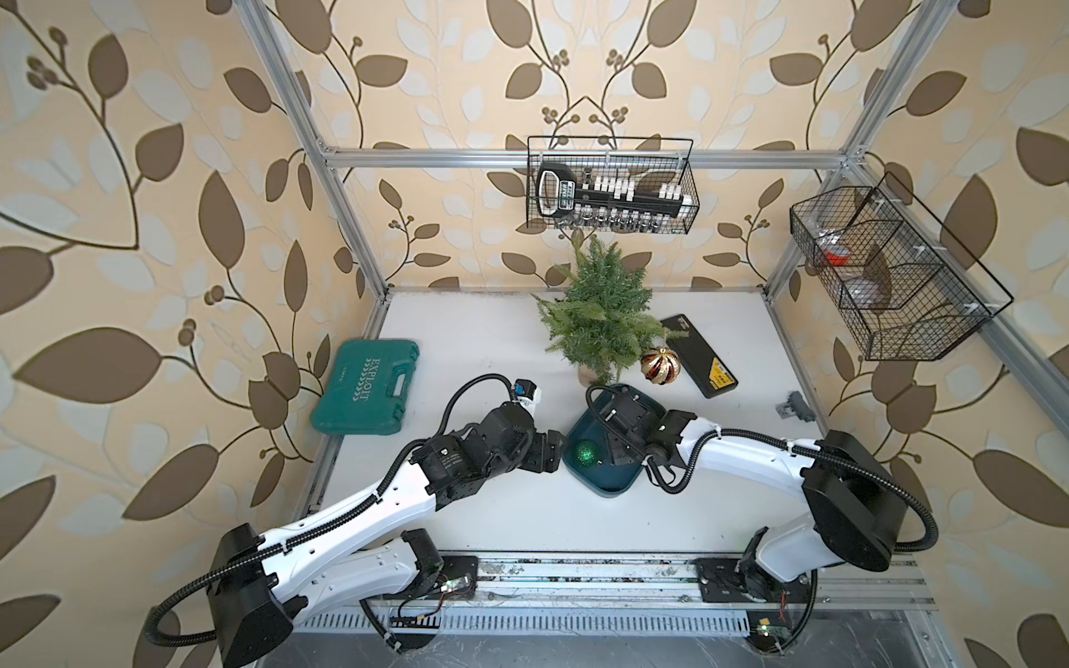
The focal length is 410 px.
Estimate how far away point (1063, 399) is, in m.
0.53
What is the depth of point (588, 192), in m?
0.86
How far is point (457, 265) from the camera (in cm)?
121.2
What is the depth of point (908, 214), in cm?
78.7
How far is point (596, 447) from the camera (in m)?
0.89
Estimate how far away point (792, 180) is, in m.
0.99
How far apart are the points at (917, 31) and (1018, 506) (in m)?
0.82
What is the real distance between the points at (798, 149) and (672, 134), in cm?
29.4
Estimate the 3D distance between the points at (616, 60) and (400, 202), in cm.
60.2
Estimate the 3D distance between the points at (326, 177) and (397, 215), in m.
0.18
